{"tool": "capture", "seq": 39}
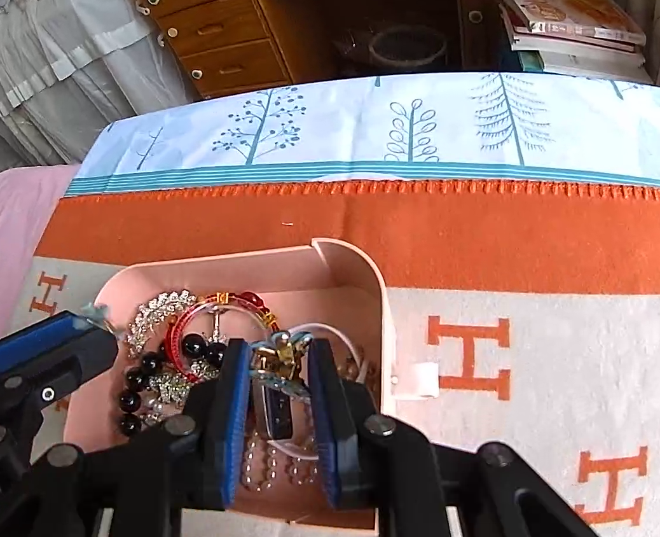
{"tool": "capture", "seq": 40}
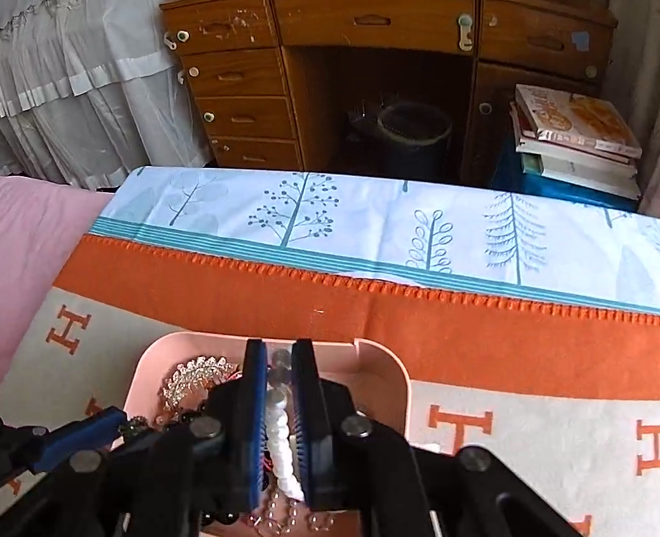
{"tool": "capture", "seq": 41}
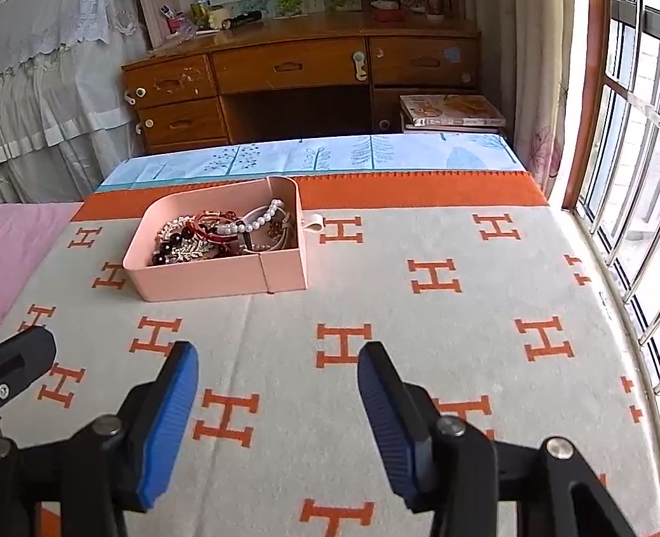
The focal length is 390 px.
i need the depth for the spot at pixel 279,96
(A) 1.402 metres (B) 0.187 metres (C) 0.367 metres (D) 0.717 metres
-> A
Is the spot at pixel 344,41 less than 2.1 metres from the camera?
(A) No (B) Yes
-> B
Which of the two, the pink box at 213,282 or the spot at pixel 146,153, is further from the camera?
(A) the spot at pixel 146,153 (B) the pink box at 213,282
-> A
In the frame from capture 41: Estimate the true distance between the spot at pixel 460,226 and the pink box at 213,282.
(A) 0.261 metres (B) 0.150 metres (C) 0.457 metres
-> A
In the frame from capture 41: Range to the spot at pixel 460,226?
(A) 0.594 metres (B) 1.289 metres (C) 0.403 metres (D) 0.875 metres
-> C
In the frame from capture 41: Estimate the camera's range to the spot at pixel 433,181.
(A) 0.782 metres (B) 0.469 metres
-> B
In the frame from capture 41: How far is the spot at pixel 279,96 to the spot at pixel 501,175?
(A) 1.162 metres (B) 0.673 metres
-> A
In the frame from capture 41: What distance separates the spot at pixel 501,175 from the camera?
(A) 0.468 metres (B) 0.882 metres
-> A
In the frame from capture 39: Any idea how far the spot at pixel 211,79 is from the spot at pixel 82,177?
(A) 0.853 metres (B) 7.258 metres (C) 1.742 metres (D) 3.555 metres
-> A
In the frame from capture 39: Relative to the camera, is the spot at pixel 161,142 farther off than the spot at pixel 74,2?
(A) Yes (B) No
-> B
